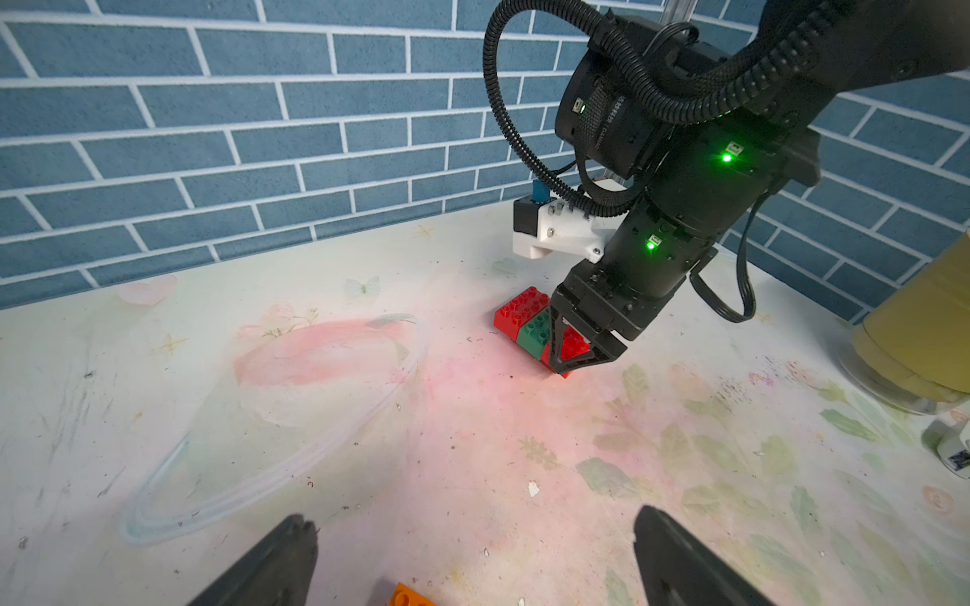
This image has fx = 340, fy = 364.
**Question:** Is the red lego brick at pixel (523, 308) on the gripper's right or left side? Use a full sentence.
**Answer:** To grasp the red lego brick at pixel (523, 308), the jaws have to slide right.

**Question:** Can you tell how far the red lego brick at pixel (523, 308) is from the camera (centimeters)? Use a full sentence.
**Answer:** The camera's distance to the red lego brick at pixel (523, 308) comes out to 36.0 centimeters.

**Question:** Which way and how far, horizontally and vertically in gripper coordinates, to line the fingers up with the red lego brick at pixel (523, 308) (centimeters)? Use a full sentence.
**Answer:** In the gripper's own frame, pointing the fingers straight at the red lego brick at pixel (523, 308) calls for a shift of 5.3 centimeters to the right and 6.1 centimeters down.

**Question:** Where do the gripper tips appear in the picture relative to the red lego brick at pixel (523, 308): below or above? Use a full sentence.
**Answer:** In the picture, the gripper tips are below the red lego brick at pixel (523, 308).

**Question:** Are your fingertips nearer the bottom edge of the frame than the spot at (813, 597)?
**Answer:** No.

